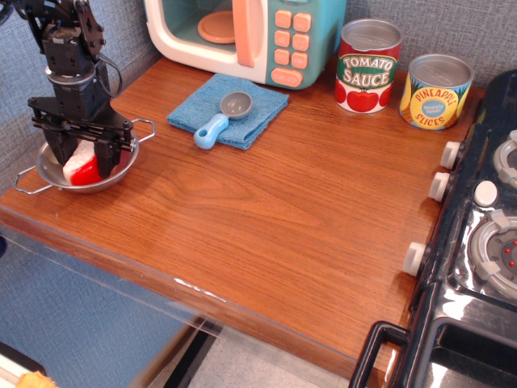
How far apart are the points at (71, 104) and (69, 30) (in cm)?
6.5
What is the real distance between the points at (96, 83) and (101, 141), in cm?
5.2
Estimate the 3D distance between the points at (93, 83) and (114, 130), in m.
0.046
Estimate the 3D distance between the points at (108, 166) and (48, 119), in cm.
7.0
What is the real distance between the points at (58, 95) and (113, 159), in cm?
8.6
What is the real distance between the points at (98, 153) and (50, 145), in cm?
5.2
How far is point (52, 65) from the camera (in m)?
0.409
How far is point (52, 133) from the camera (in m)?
0.464
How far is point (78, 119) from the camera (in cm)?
44.5
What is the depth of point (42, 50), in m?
0.411
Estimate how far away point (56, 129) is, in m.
0.466
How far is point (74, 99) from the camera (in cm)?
43.1
